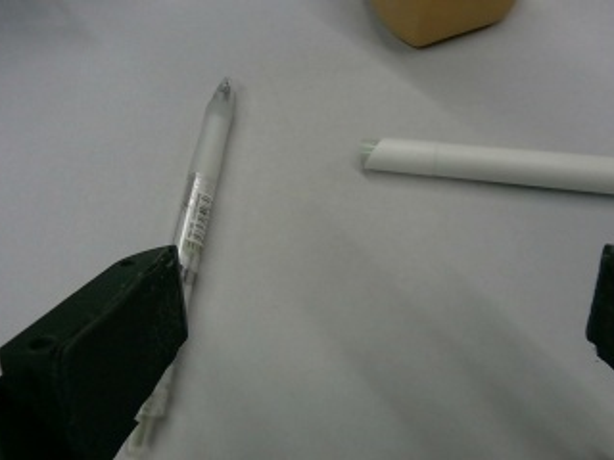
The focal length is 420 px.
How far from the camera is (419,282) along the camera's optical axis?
13.8cm

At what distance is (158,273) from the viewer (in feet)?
0.265

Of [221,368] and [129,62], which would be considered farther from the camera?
[129,62]

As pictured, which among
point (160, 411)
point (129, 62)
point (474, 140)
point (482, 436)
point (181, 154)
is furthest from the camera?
point (129, 62)

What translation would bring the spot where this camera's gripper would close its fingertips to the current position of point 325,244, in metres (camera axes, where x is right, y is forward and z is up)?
(-0.013, 0.040, 0.001)

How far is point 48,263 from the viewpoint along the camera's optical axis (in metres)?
0.171

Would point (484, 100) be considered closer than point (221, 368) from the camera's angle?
No

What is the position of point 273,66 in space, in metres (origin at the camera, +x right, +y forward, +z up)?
(-0.015, 0.196, 0.076)

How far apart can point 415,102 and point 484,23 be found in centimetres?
4.7

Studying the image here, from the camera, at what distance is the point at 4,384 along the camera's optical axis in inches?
2.36

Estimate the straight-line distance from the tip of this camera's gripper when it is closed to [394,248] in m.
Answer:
0.036

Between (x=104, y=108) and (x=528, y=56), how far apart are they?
0.635 feet

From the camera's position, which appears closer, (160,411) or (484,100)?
(160,411)

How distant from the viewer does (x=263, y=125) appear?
0.181 meters

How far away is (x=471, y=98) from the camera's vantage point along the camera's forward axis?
0.544 ft

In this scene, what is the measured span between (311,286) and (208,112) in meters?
0.089

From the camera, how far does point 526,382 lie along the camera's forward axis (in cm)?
11.8

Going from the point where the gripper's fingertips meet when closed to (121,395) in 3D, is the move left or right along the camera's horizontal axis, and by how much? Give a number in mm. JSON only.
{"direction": "left", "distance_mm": 49}

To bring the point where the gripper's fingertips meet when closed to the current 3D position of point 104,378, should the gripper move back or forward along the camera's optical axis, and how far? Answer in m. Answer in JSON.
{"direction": "back", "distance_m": 0.044}

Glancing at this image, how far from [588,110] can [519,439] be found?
0.409ft

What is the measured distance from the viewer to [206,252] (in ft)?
0.524

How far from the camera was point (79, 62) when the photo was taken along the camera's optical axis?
0.225 m

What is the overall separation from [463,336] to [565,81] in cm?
11.5

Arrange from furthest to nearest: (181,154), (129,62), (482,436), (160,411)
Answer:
(129,62) → (181,154) → (160,411) → (482,436)

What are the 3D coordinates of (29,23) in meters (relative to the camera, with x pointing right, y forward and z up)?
(-0.155, 0.249, 0.116)

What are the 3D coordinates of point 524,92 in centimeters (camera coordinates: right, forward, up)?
(8.9, 16.2, 5.6)
